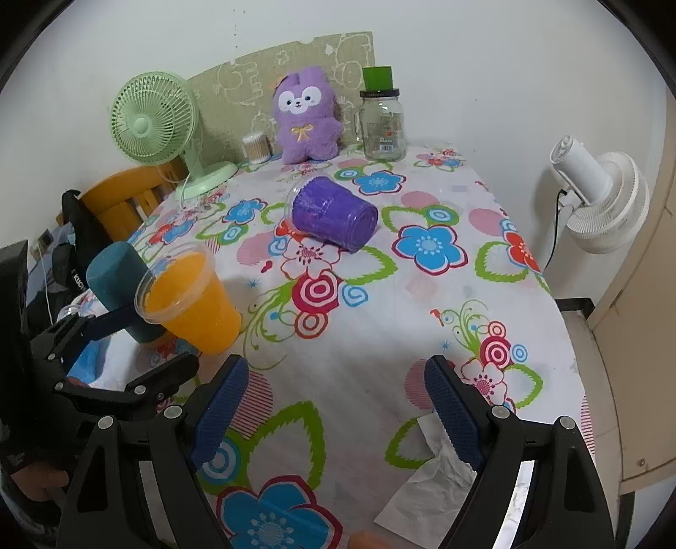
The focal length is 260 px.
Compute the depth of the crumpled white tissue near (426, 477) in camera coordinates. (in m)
0.119 meters
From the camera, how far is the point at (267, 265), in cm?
27.8 centimeters
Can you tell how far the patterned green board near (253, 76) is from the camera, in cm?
42.6 centimeters
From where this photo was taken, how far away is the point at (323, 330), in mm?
210 millimeters
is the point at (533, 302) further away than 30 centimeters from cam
no
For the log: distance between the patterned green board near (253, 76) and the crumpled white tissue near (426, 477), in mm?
717 millimeters
